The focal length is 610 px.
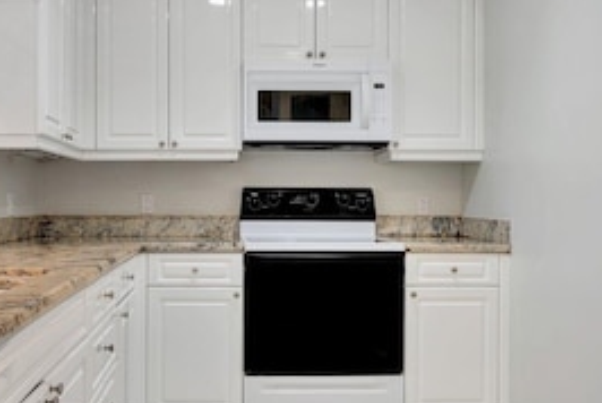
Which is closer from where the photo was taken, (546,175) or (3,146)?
(3,146)

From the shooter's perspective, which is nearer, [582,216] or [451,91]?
[582,216]

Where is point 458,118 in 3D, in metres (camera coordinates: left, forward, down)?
(-0.79, 3.30, -0.43)

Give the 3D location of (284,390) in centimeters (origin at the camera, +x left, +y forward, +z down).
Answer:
(10, 284, 88)

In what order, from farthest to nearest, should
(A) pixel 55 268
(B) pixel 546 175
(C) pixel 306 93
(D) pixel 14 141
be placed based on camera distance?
(C) pixel 306 93 > (B) pixel 546 175 > (D) pixel 14 141 > (A) pixel 55 268

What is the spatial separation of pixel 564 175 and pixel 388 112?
0.94 m

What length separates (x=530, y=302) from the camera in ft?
9.14

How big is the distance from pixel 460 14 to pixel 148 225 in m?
2.00

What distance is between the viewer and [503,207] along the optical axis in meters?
3.05

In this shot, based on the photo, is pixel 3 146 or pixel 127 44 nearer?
pixel 3 146

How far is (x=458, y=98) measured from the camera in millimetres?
3302

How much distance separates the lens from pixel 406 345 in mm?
2954

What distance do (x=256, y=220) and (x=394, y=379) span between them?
109 cm

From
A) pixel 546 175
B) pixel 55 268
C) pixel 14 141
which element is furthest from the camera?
pixel 546 175

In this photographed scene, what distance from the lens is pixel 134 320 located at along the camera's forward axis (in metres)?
2.68

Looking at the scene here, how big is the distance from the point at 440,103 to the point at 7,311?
105 inches

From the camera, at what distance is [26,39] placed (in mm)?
2210

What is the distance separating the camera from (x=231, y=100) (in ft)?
10.3

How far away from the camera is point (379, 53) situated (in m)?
3.23

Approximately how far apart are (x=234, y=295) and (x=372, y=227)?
3.12ft

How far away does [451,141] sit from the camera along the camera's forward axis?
10.8 feet

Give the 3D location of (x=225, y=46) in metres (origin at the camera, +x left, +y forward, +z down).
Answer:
(0.41, 3.14, -0.80)

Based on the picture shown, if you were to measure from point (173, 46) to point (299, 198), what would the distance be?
1063mm
